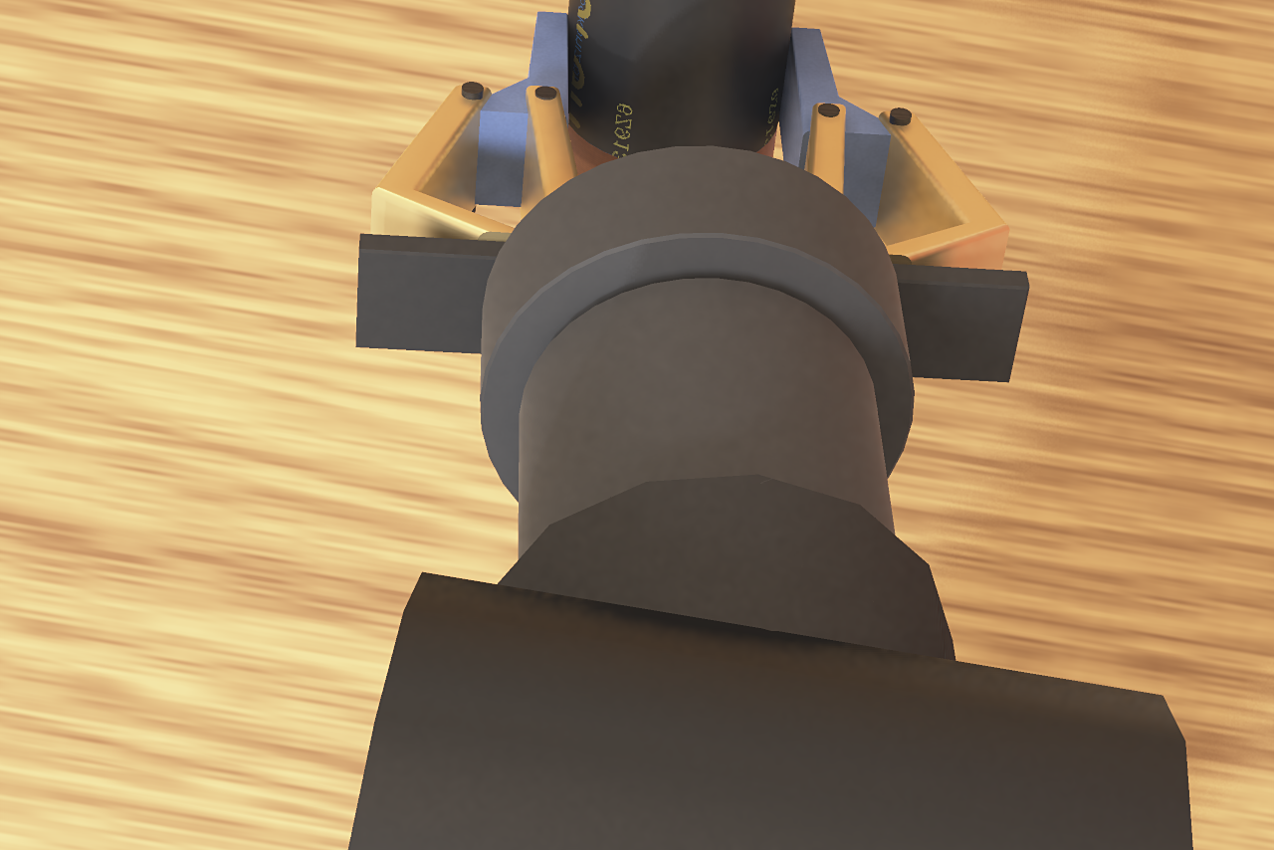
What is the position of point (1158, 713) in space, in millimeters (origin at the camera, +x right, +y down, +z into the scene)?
(76, 42, 423)

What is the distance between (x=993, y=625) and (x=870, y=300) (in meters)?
0.293

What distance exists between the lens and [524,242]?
1.762 ft

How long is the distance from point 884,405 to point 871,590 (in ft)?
0.303

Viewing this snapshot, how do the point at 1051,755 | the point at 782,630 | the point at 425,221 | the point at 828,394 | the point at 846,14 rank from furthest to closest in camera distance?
the point at 846,14
the point at 425,221
the point at 828,394
the point at 782,630
the point at 1051,755

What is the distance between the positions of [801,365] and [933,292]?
0.210 ft

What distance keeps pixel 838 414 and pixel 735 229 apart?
0.040 m

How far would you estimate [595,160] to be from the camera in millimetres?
625

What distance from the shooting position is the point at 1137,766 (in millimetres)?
405

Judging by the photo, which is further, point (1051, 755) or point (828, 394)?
point (828, 394)

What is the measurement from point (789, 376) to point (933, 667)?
0.084 metres

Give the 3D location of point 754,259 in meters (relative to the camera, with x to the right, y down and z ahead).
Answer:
(0.021, -0.030, 0.516)

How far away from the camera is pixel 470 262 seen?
55.0 centimetres

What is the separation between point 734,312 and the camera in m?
0.507

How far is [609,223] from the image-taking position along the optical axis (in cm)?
52.1

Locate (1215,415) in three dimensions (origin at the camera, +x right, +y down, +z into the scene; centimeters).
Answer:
(16.1, -0.3, 80.1)

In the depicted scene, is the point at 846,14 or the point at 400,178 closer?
the point at 400,178

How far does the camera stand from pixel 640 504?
459mm

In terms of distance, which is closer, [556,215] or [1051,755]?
[1051,755]

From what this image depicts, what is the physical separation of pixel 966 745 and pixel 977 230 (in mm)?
185

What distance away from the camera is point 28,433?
802 mm

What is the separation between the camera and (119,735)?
79.8 cm

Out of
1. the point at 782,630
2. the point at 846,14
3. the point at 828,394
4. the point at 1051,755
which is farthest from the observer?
the point at 846,14
